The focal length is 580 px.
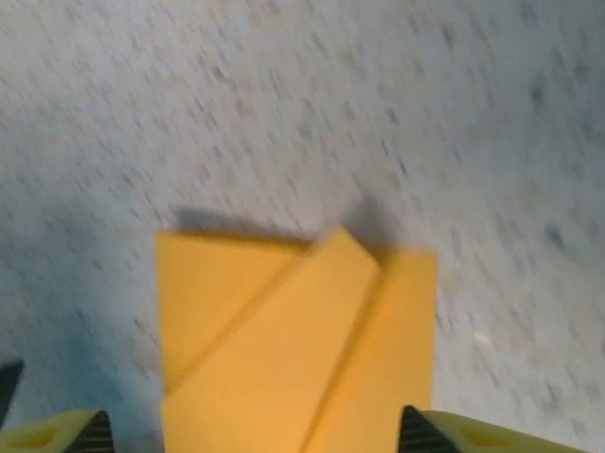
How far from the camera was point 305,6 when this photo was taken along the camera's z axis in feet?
0.547

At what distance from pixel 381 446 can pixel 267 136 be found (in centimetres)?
9.5

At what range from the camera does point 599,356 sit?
0.128m

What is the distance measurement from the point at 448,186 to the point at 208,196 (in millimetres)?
83

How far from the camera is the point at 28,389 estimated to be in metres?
0.273

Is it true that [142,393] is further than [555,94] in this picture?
Yes

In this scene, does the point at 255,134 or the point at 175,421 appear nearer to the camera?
the point at 255,134

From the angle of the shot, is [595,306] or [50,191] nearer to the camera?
[595,306]

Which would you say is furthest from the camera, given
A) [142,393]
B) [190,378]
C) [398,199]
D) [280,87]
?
[142,393]

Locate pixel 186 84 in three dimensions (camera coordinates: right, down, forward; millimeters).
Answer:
(-41, -49, 197)

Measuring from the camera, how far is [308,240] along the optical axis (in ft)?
0.559

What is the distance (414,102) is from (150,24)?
4.32 inches

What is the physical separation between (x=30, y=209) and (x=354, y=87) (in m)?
0.179

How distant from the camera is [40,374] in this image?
26.5cm

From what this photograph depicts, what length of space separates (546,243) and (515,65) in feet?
0.134

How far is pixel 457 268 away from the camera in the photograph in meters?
0.145

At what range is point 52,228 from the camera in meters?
0.252

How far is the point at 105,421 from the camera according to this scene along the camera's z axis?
0.285 ft

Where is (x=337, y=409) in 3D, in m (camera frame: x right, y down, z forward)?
(0.010, 0.053, 0.168)

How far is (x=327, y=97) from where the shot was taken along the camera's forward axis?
0.538ft

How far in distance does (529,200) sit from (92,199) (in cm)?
17.0

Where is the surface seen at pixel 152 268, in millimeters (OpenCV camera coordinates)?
(-56, 16, 212)

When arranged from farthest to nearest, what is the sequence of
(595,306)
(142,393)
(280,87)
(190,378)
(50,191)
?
(50,191)
(142,393)
(190,378)
(280,87)
(595,306)
